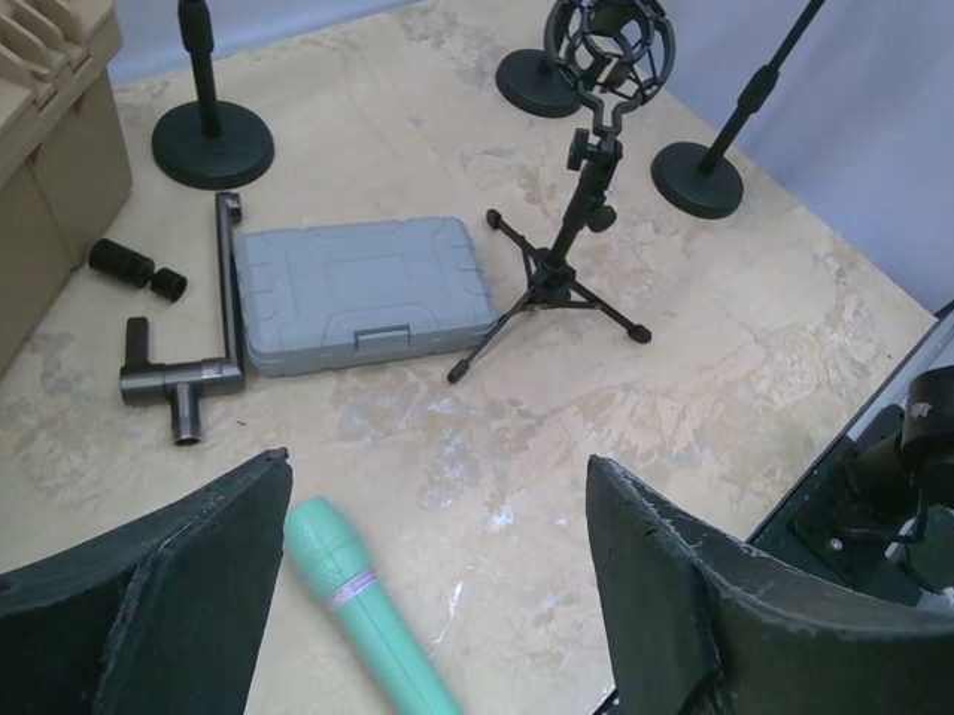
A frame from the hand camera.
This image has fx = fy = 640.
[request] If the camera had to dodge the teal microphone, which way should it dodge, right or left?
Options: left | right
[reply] right
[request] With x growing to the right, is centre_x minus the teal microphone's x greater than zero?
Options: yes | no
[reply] yes
